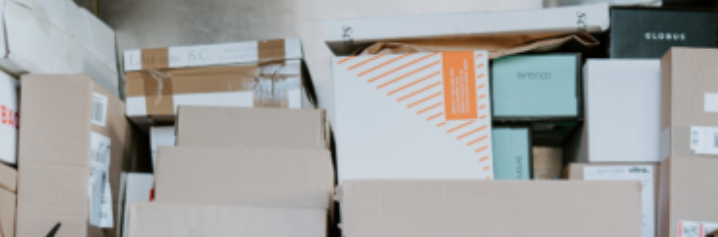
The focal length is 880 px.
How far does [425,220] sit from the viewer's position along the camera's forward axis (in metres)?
1.49

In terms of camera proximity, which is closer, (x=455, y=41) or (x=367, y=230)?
(x=367, y=230)

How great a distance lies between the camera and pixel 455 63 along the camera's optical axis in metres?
1.82

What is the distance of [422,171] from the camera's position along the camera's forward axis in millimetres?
1802

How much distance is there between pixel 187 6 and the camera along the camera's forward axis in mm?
2416

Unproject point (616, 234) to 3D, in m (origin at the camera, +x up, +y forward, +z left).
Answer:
(-0.20, 1.46, -0.44)

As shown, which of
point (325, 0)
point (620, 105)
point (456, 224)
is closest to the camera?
point (456, 224)

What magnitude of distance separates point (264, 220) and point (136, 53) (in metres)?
0.67

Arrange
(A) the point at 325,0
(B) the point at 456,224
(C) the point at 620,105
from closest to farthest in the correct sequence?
(B) the point at 456,224 < (C) the point at 620,105 < (A) the point at 325,0

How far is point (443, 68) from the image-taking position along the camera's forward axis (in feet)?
5.98

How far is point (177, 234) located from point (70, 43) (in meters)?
0.71

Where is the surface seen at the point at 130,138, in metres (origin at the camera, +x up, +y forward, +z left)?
(-0.05, 2.03, 0.50)

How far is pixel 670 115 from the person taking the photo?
1.69 metres

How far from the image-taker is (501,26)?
1.83 metres

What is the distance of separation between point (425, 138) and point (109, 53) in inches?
36.9

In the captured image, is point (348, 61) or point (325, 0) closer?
point (348, 61)

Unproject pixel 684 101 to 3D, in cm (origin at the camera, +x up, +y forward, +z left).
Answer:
(3, 168, -64)

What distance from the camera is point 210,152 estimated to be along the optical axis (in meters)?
1.70

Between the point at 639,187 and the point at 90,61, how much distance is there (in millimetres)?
1320

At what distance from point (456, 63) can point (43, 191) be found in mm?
838

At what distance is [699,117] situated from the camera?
1.67 metres

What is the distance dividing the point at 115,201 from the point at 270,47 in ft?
1.50

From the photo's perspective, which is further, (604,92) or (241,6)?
(241,6)
